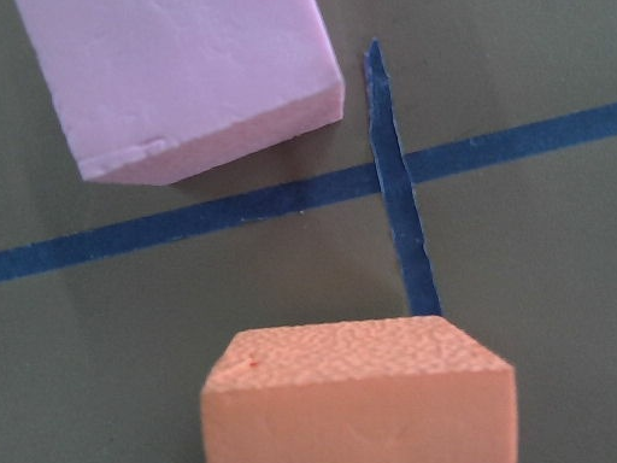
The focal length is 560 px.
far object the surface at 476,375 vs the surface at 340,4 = surface at 340,4
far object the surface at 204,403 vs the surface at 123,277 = surface at 123,277
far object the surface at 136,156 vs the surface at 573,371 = surface at 573,371
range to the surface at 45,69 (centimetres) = 11.7
